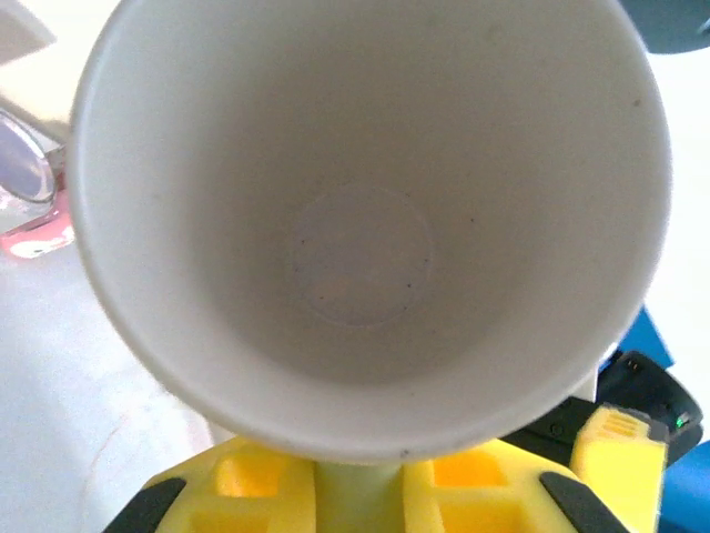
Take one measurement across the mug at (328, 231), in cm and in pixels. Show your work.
True size ≈ 7.8 cm
Endpoints: (77, 231), (663, 231)
Size in the image = 663 - 77 = 586 px
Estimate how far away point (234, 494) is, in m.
0.068
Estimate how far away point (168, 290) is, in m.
0.065
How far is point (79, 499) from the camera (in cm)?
38.9
